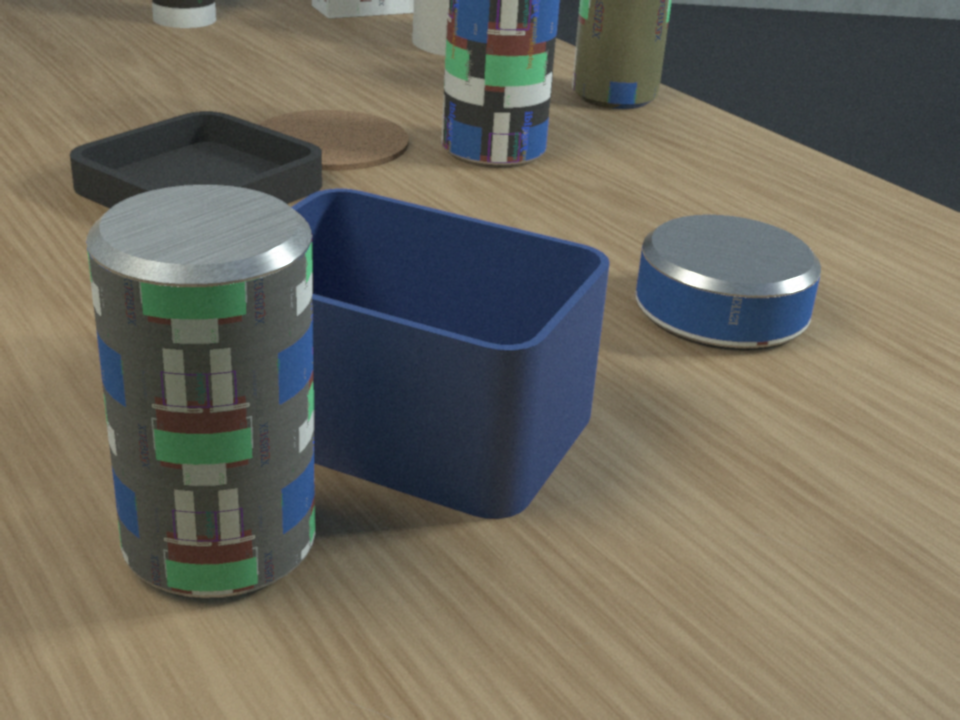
Operator: Say how far the can at pixel [207, 385] is from pixel [269, 390].
Robot: ~0.020 m
Operator: Say how far the bin at pixel [436, 382] is from the tray at pixel [196, 159].
Robot: ~0.357 m
Operator: Say how far pixel [354, 66] is from pixel [172, 295].
Robot: ~0.604 m
Operator: Say how far pixel [408, 258] is from pixel [633, 328].
Robot: ~0.122 m
Operator: Say how far pixel [270, 575] is from pixel [739, 42].
Robot: ~3.152 m
